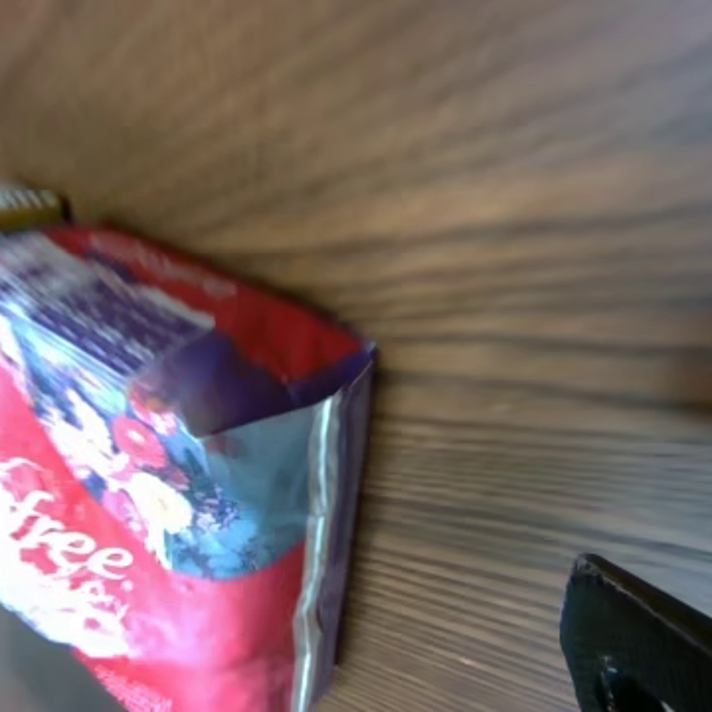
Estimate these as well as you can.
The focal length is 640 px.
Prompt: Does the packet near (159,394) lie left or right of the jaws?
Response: left

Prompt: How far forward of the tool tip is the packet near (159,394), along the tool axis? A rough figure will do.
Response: 0.04 meters

